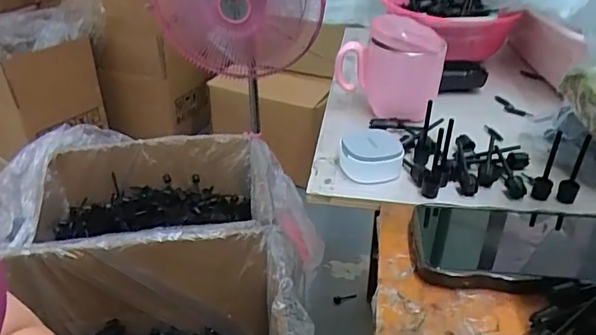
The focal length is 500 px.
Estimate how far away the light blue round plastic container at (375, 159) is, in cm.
46.9
